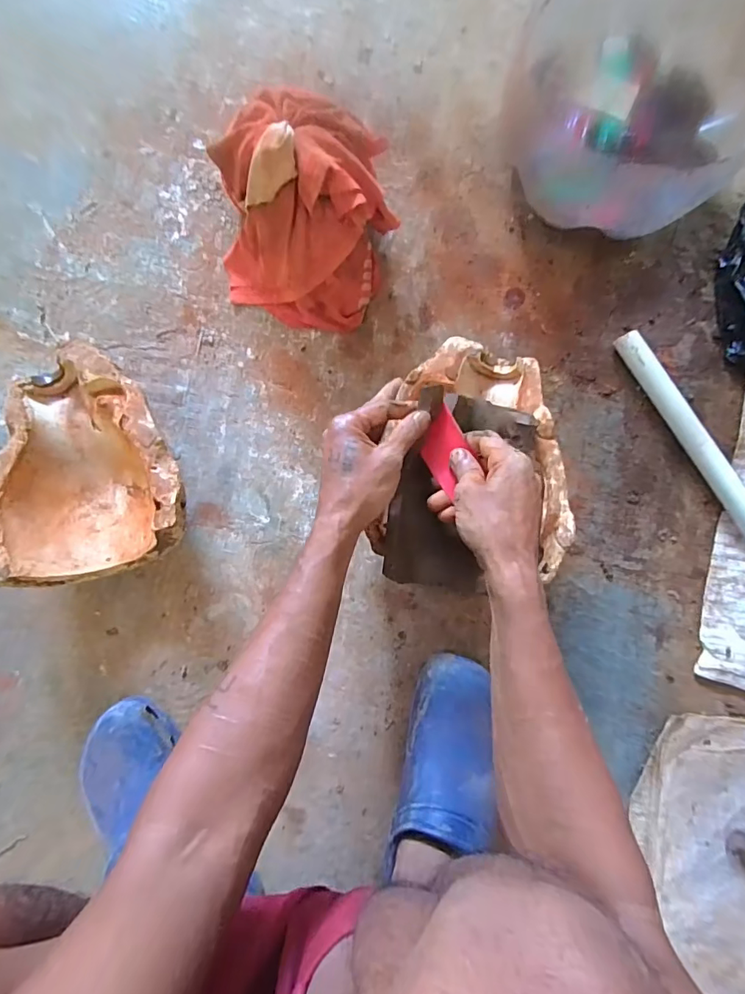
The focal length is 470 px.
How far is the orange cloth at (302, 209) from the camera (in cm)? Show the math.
Edge pixels: (302, 90), (302, 327)
Actual span ≈ 24.0 cm
Span in pixels = 327 - 90 = 237 px
Depth = focal length * actual span / span in pixels = 470 * 24.0 / 237 = 47.6 cm
